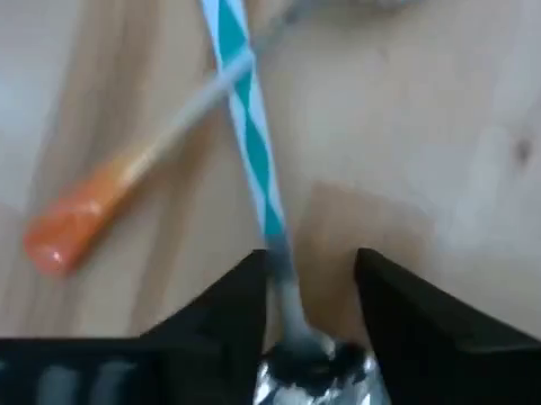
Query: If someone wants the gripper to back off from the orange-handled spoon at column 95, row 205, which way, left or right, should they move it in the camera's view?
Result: Right.
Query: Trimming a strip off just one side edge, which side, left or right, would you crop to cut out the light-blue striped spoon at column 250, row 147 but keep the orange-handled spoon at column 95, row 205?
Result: Right.
